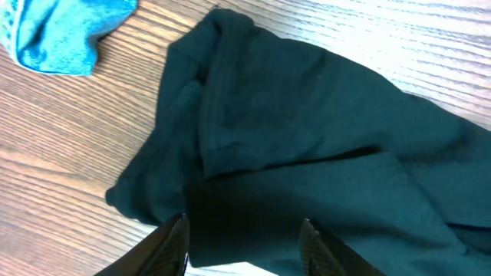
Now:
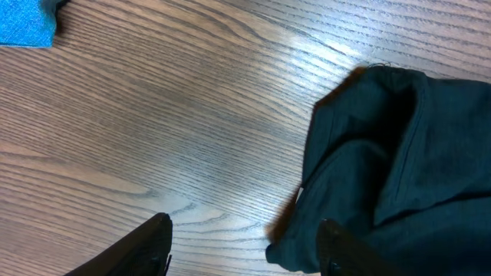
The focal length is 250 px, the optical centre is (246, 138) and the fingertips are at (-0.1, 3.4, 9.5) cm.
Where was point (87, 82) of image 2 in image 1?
[118, 107]
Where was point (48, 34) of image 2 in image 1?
[89, 65]
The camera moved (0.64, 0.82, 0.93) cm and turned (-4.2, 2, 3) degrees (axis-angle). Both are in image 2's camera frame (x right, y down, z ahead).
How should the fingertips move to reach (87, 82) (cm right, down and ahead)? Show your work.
Match in image 1: (118, 107)
Lens distortion: small
With the camera's turn undone = (118, 107) rotated by (4.2, -2, -3) degrees = (103, 95)
Parallax in x = 103 − 87 = 16 px
Pixels from centre = 103 − 246 = -143 px
Depth = (focal length × move right − pixels from centre × move ahead) ÷ parallax = (250 × 0.64 − (-143) × 0.93) ÷ 16 = (160 − (-132.99)) ÷ 16 = 292.99 ÷ 16 = 18.3 cm
Right of the camera = (x − centre x) × depth ÷ focal length = (87 − 246) × 18.3 ÷ 250 = -11.6 cm
Down from the camera = (y − centre y) × depth ÷ focal length = (82 − 138) × 18.3 ÷ 250 = -4.1 cm
From the fingertips = (right, down, depth) − fingertips = (-11.6, -4.1, 18.3) − (-0.1, 3.4, 9.5) = (-11.5, -7.5, 8.8) cm
Between the fingers? no
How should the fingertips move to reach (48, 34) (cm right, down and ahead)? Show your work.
Match in image 1: (89, 65)
Lens distortion: small
With the camera's turn undone = (89, 65) rotated by (4.2, -2, -3) degrees = (68, 52)
Parallax in x = 68 − 48 = 20 px
Pixels from centre = 68 − 246 = -178 px
Depth = (focal length × move right − pixels from centre × move ahead) ÷ parallax = (250 × 0.64 − (-178) × 0.93) ÷ 20 = (160 − (-165.54)) ÷ 20 = 325.54 ÷ 20 = 16.3 cm
Right of the camera ≈ -13.1 cm
Down from the camera ≈ -6.9 cm
From the fingertips = (right, down, depth) − fingertips = (-13.1, -6.9, 16.3) − (-0.1, 3.4, 9.5) = (-13.0, -10.3, 6.8) cm
Between the fingers? no
